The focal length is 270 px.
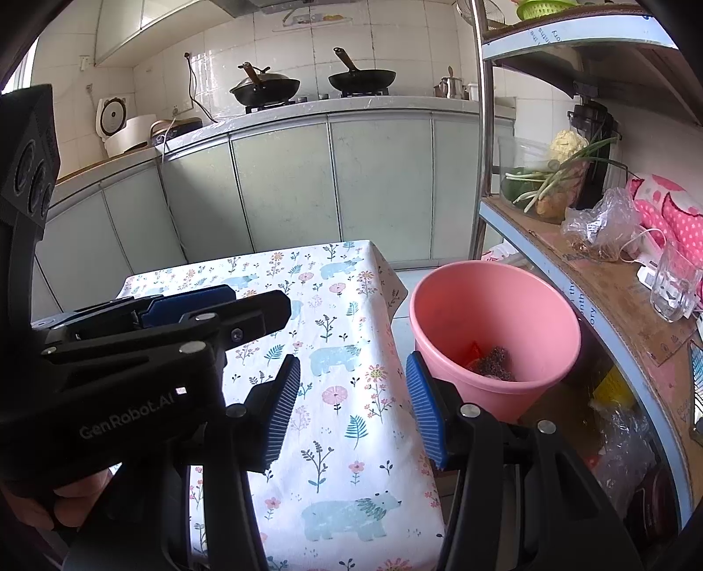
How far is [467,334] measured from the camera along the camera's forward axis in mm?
439

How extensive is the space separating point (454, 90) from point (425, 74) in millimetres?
342

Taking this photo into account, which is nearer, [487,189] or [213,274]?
[213,274]

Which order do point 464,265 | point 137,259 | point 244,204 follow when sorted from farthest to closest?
point 244,204 > point 137,259 > point 464,265

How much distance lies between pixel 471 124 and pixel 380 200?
1.667 feet

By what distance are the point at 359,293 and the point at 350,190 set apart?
79.4 cm

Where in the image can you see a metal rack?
[615,316]

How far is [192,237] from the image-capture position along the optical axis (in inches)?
43.40

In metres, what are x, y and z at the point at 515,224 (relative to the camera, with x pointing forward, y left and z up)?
(0.445, -0.313, 0.126)

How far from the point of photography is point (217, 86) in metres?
1.144

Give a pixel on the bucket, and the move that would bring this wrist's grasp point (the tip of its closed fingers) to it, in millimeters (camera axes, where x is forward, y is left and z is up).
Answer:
(483,302), offset (271, -209, 16)

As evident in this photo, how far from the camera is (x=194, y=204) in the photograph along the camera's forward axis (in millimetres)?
1013

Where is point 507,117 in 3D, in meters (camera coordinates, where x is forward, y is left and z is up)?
(0.818, -0.644, 0.717)

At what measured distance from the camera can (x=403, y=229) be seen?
1139 millimetres

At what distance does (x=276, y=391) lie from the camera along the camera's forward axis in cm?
9.1

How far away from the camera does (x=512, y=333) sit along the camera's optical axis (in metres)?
0.387

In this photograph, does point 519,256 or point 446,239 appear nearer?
point 519,256

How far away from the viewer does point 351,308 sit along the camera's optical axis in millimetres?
332

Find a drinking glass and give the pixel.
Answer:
(675, 286)

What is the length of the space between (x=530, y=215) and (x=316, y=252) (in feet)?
1.411
